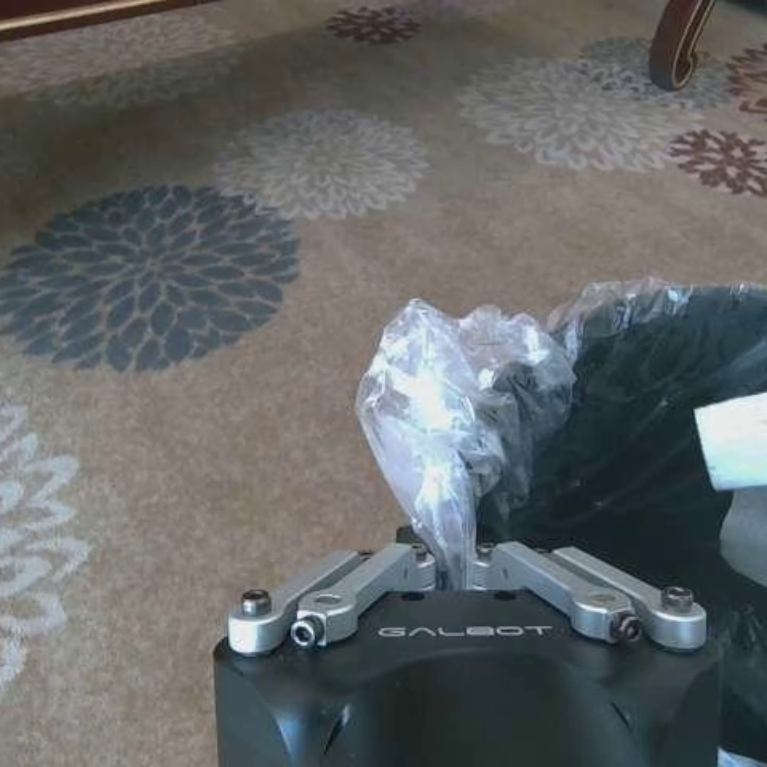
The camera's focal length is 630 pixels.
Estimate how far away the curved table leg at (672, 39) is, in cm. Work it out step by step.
Actual size ≈ 7.5 cm
Edge pixels: (656, 35), (694, 46)
Size in pixels = √((694 − 656)² + (46 − 35)²) = 40 px
Distance = focal length × actual size ÷ size in pixels = 630 × 7.5 ÷ 40 = 118.1 cm
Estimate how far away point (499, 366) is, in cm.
19.1
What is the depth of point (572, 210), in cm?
93.3
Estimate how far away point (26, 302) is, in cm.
75.4
